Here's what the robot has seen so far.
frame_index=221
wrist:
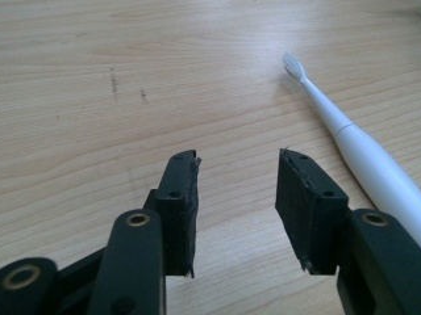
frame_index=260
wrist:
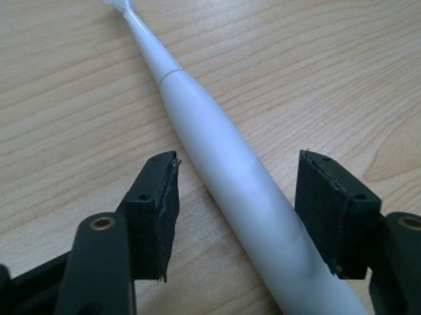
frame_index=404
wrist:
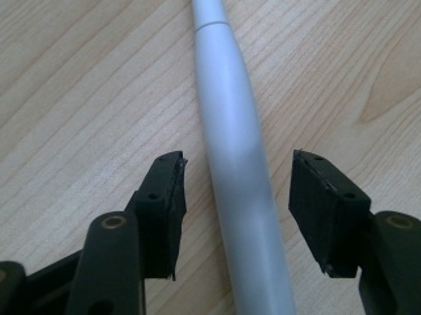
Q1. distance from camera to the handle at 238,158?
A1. The handle at 238,158 is at a depth of 4.6 inches.

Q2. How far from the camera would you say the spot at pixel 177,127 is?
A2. Looking through the camera, the spot at pixel 177,127 is about 5.3 inches away.

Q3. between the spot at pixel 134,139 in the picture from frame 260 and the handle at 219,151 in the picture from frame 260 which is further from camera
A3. From the camera's viewpoint, the farther of the spot at pixel 134,139 in the picture from frame 260 and the handle at 219,151 in the picture from frame 260 is the spot at pixel 134,139 in the picture from frame 260.

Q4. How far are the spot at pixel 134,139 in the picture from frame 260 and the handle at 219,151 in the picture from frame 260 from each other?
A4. Straight-line distance, the spot at pixel 134,139 in the picture from frame 260 to the handle at 219,151 in the picture from frame 260: 2.0 inches.

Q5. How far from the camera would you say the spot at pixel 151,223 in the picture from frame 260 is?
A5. The distance between the camera and the spot at pixel 151,223 in the picture from frame 260 comes out to 2.7 inches.

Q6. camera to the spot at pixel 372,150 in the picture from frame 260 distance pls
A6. From the look of it, the spot at pixel 372,150 in the picture from frame 260 is 5.7 inches from the camera.

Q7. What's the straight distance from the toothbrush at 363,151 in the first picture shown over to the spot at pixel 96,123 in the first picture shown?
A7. The vector from the toothbrush at 363,151 in the first picture shown to the spot at pixel 96,123 in the first picture shown has a length of 7.1 inches.

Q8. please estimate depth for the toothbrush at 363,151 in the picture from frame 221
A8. The depth of the toothbrush at 363,151 in the picture from frame 221 is 7.2 inches.

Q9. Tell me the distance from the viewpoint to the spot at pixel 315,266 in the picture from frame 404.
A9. The z-distance from the camera to the spot at pixel 315,266 in the picture from frame 404 is 5.4 inches.

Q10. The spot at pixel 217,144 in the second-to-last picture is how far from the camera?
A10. Seen from the camera, the spot at pixel 217,144 in the second-to-last picture lies at a depth of 4.4 inches.

